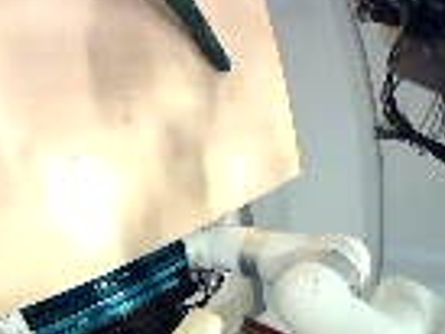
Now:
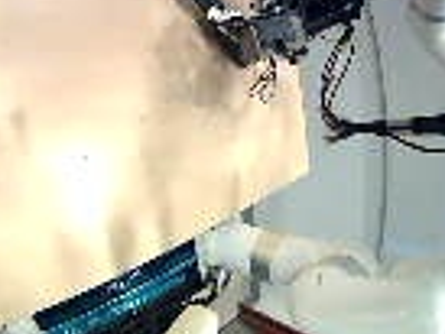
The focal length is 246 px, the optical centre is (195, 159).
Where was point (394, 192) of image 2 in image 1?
[391, 192]
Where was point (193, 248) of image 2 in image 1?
[182, 248]
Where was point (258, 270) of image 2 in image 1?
[248, 272]
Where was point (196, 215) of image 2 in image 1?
[184, 216]
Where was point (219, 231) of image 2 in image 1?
[209, 232]
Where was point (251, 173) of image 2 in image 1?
[240, 174]
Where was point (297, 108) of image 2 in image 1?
[284, 113]
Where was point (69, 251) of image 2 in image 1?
[59, 249]
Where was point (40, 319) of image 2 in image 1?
[30, 318]
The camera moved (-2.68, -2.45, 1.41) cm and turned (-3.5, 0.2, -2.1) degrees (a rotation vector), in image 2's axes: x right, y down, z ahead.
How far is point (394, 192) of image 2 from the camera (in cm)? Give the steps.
In image 1: (391, 192)
Lens distortion: too large to triangulate
Depth by eye ≈ 87.8 cm
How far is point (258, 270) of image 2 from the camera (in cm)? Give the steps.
In image 1: (248, 272)
Lens distortion: too large to triangulate
Depth by eye ≈ 39.2 cm
